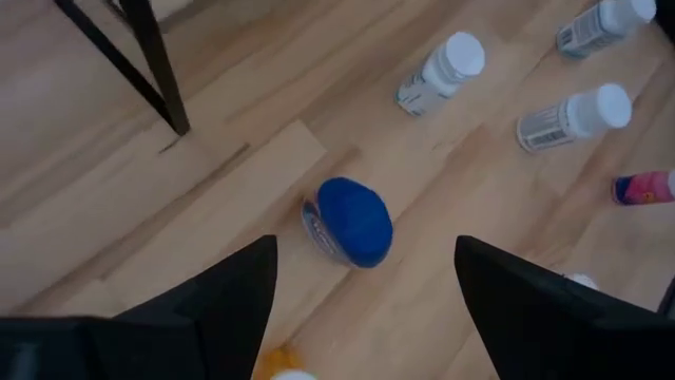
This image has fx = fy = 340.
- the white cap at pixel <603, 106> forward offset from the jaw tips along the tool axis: 22 cm
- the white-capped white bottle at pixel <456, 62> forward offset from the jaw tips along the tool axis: 20 cm
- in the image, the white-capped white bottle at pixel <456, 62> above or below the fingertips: Above
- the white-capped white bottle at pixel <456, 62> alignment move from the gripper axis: 8 cm right; 6 cm up
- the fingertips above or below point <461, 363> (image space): Above
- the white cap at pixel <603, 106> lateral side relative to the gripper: Right
